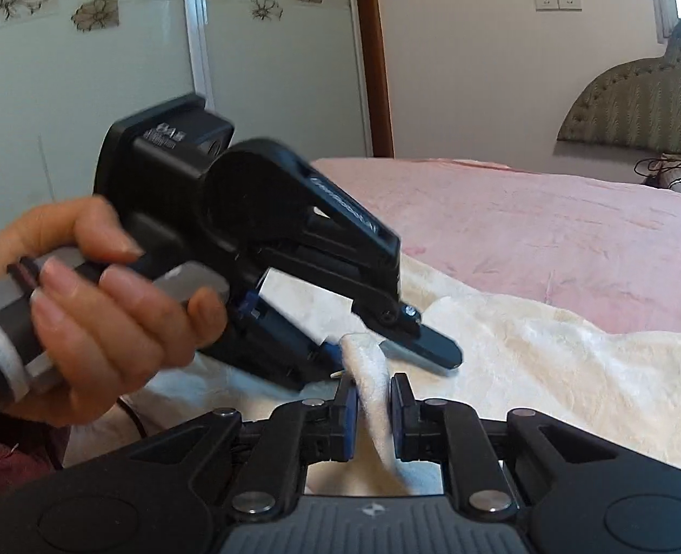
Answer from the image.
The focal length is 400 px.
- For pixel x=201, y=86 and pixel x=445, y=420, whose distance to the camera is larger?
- pixel x=201, y=86
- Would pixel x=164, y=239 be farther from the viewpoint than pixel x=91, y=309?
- yes
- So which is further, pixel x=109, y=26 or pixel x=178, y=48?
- pixel x=178, y=48
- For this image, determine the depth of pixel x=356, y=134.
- 65.8 inches
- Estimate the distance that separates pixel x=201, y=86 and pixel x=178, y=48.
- 5.7 inches
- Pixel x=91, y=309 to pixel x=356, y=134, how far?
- 65.2 inches
